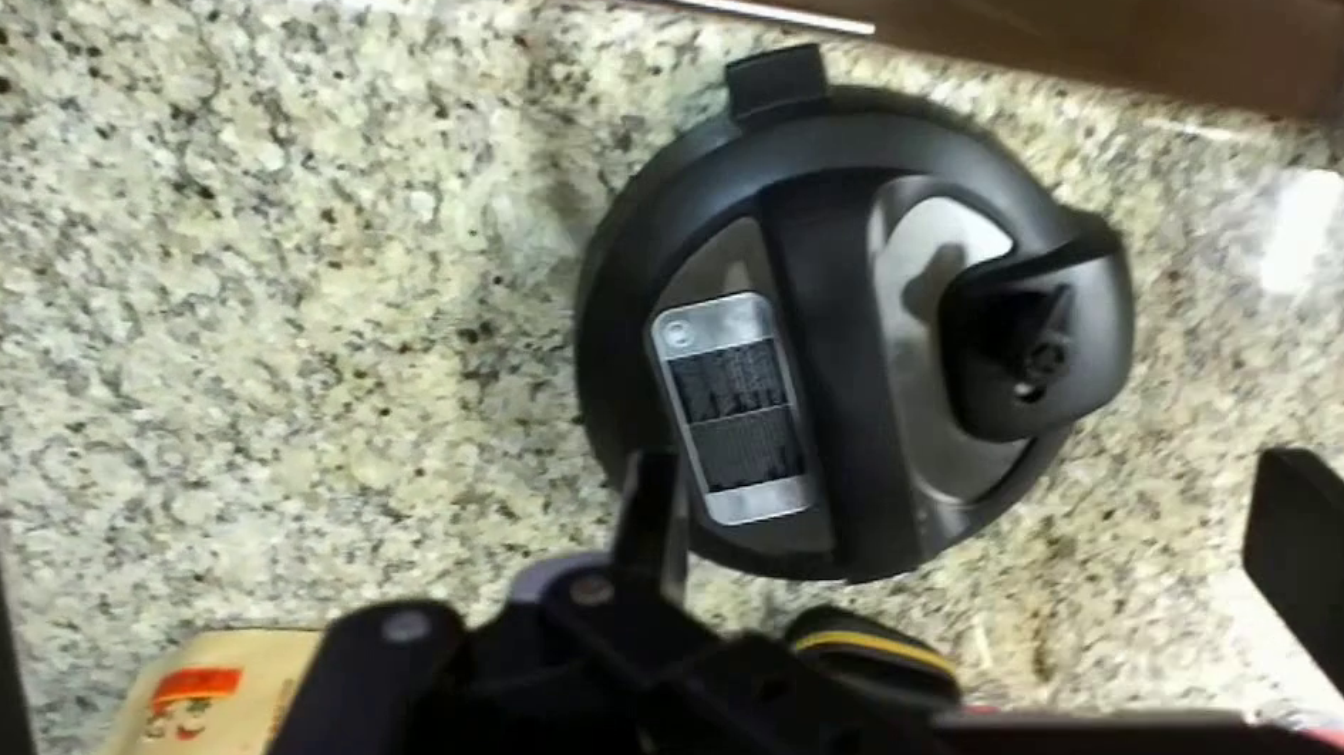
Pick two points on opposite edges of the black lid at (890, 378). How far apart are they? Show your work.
Actual size ≈ 21.6 cm
Endpoints: (642, 169), (1025, 492)
Size in pixels = sqrt((1025 - 642)^2 + (492 - 169)^2) = 501 px
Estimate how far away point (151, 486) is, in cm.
45.2
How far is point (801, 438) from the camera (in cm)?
42.7
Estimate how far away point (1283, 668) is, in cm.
61.3
